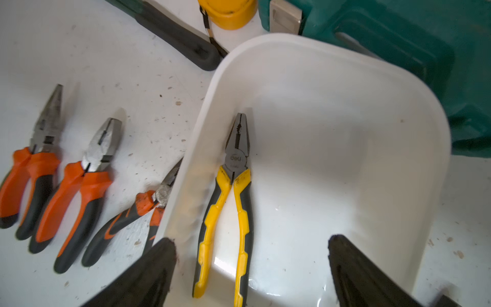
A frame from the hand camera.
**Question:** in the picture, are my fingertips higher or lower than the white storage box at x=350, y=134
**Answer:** In the picture, the fingertips appear lower than the white storage box at x=350, y=134.

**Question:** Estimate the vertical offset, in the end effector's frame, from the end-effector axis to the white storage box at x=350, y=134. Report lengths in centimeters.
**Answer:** The up/down offset of the white storage box at x=350, y=134 from the tool axis, in the gripper's own frame, is 2.2 centimeters up.

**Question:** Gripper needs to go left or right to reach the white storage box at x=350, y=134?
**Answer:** Measured against the claw, the white storage box at x=350, y=134 lies right.

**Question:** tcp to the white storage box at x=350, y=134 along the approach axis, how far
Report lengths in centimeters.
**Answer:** The axial distance from the jaws to the white storage box at x=350, y=134 is 10.3 centimeters.

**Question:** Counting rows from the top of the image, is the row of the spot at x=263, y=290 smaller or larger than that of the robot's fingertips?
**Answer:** The row number is larger for the spot at x=263, y=290.

